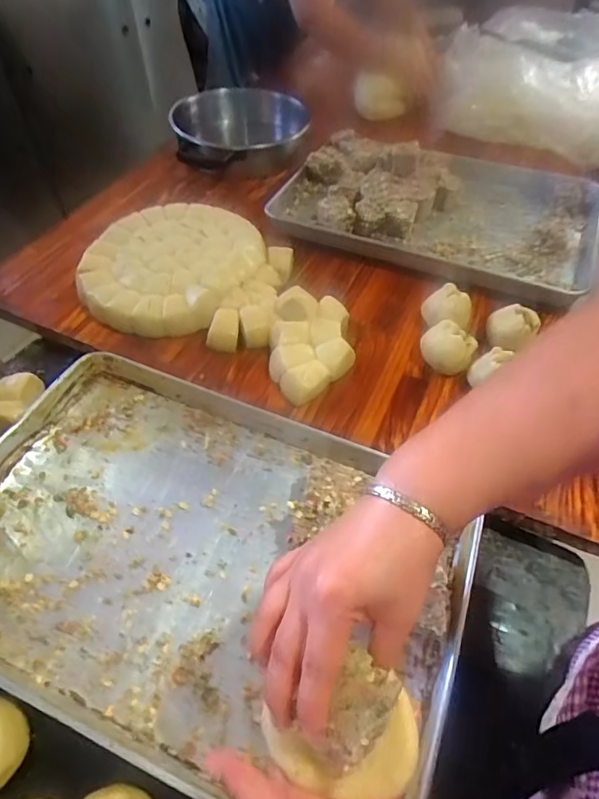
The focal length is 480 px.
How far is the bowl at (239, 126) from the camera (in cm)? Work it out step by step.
Edges: (169, 123), (309, 123)
Real size ≈ 33.5 cm
Size in the image = 309 - 169 = 140 px
Distance = focal length × real size / size in the image = 480 × 33.5 / 140 = 114.9 cm
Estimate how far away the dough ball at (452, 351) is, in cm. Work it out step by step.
Edges: (424, 332), (469, 366)
Real size ≈ 8.5 cm
Size in the image = √((469 - 424)² + (366 - 332)²) = 56 px
Distance = focal length × real size / size in the image = 480 × 8.5 / 56 = 72.9 cm
